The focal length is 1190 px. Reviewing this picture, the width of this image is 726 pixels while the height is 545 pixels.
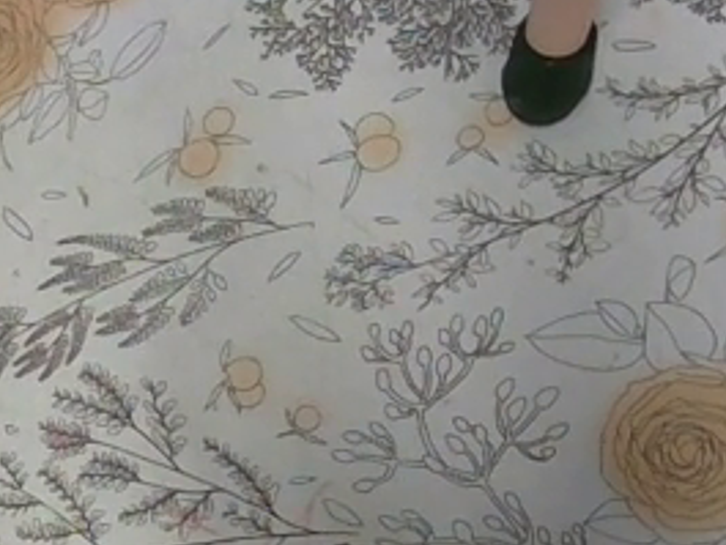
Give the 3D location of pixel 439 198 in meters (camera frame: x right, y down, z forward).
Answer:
(0.017, -0.018, 0.313)

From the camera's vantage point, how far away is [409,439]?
303 millimetres

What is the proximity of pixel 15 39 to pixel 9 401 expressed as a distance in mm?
105

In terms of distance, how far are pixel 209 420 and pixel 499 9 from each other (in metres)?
0.12

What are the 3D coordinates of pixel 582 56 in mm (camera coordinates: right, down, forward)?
(46, -47, 288)

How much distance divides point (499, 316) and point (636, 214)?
38 mm

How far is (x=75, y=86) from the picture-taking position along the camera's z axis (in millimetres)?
335

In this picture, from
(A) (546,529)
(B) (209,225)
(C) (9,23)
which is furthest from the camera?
(C) (9,23)

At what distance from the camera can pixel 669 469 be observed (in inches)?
11.53

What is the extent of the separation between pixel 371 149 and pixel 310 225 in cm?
2.4

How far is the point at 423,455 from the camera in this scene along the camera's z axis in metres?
0.30

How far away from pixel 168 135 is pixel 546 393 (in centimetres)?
12.0

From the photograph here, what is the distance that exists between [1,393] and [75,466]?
3.1 cm

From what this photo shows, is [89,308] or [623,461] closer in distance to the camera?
[623,461]

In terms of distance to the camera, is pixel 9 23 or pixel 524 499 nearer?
pixel 524 499

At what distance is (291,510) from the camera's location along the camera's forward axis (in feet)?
1.00

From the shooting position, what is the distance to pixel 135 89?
332mm

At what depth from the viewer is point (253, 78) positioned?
0.33 meters

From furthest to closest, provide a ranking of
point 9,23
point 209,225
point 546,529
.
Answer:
point 9,23
point 209,225
point 546,529

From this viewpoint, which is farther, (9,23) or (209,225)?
(9,23)

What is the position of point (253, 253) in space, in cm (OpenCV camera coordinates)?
(-3.0, -0.5, 31.8)

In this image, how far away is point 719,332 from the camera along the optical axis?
0.30m

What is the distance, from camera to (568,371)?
30.0 cm
